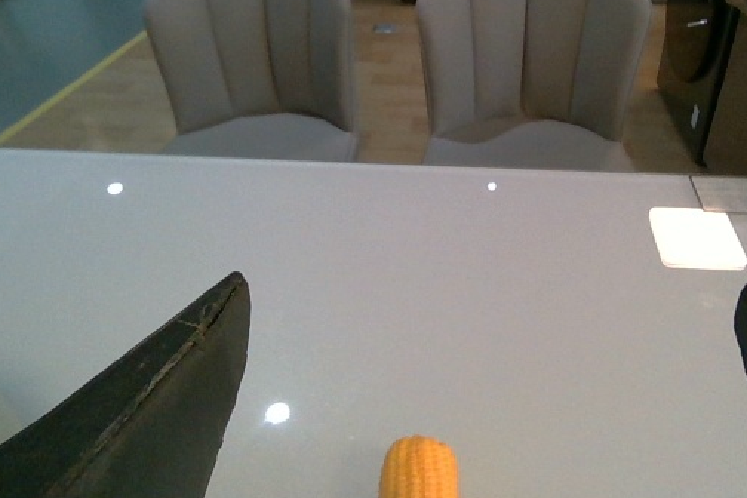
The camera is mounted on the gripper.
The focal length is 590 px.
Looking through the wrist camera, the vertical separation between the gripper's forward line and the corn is 27.2 centimeters down.
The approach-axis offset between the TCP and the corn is 13.8 centimeters.
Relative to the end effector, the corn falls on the left.
